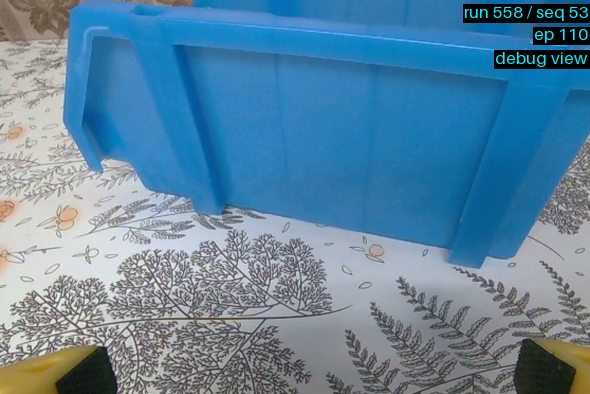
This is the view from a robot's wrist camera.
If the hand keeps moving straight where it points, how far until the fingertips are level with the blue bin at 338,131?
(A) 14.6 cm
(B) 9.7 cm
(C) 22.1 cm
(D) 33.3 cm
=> B
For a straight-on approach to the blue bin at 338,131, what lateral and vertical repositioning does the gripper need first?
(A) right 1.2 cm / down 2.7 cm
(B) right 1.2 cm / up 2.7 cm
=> B
